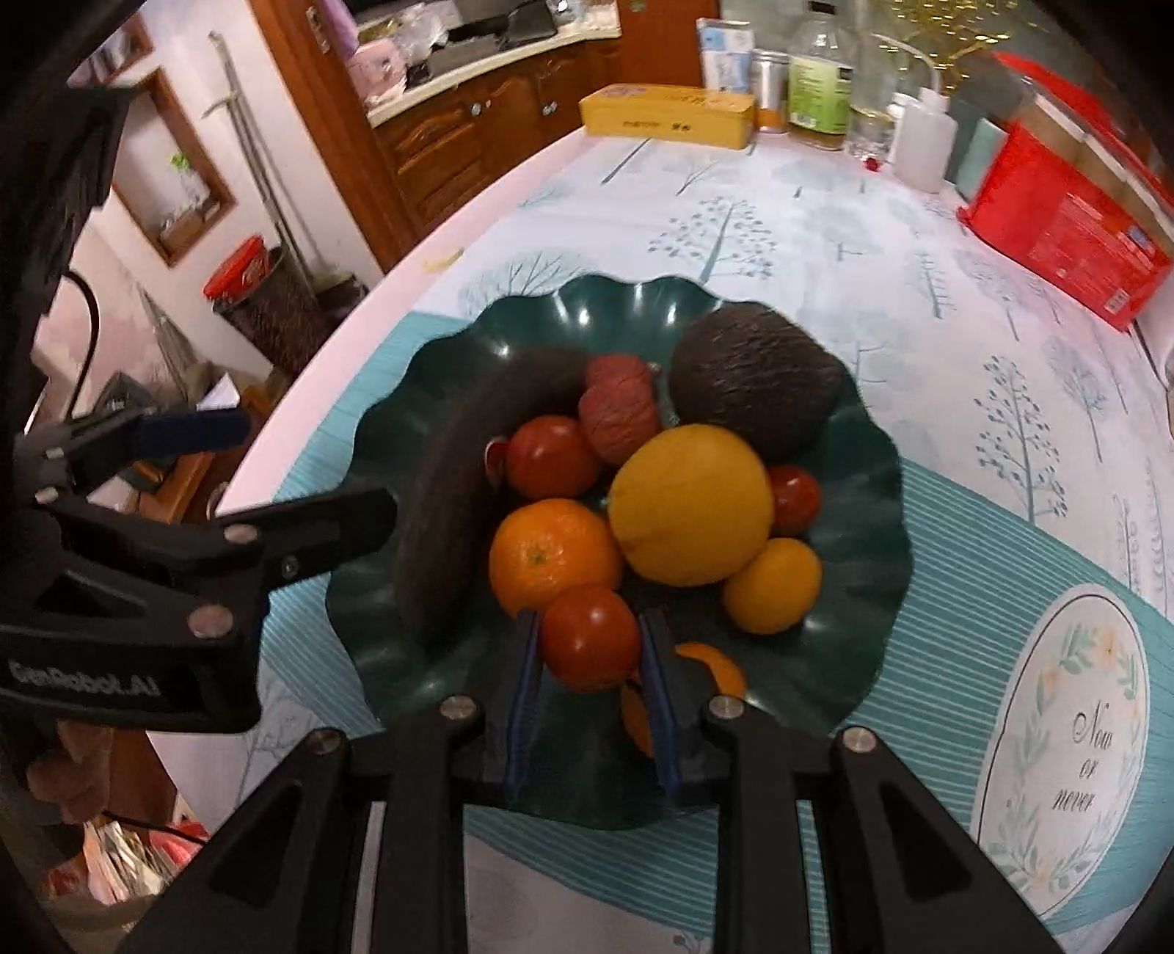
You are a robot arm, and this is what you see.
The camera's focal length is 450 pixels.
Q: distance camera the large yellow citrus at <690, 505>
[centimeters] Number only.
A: 12.6
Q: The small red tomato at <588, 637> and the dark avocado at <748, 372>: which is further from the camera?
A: dark avocado
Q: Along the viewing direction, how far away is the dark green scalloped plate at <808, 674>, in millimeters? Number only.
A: 135
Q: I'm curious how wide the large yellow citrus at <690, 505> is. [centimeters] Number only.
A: 5.1
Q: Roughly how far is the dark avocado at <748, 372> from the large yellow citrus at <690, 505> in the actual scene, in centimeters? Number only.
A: 5.5
